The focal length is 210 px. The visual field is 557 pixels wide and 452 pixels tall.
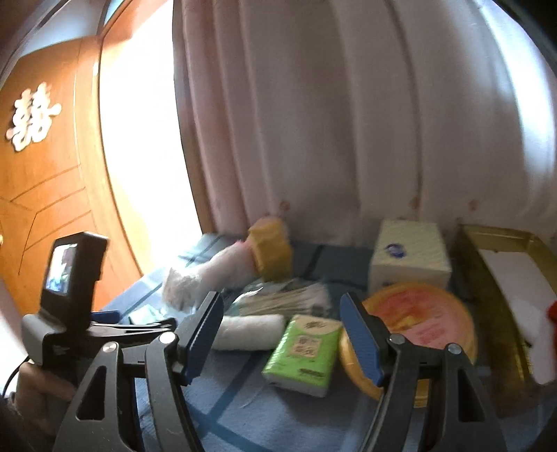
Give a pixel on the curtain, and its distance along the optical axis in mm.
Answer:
[348, 121], 249 mm

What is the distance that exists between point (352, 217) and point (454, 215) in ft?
0.561

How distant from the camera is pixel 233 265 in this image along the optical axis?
25.8 centimetres

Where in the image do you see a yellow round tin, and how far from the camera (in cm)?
[417, 320], 12.9 cm

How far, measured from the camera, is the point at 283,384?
5.37 inches

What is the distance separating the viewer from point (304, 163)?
29.6 centimetres

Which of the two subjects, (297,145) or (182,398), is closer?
(182,398)

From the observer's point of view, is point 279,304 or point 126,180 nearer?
point 279,304

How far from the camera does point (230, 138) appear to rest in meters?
0.313

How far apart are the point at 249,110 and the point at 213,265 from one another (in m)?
0.227

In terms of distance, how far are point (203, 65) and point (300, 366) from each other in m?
0.427

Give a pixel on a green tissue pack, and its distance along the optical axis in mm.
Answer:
(303, 350), 153 mm

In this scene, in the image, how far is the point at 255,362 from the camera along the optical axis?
17.3 centimetres

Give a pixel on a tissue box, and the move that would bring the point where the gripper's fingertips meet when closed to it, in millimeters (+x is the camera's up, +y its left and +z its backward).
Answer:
(410, 257), offset (17, -140, -72)

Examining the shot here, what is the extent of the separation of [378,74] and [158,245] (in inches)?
52.42

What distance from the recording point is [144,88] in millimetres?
690

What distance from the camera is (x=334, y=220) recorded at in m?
0.336

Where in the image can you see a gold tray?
[487,277]

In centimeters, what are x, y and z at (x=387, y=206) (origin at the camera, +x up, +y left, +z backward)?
(5.0, -15.8, -28.5)

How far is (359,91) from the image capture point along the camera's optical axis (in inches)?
8.39

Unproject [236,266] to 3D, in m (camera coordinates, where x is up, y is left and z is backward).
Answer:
(-0.033, 0.055, -0.259)

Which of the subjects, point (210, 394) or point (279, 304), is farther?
point (279, 304)
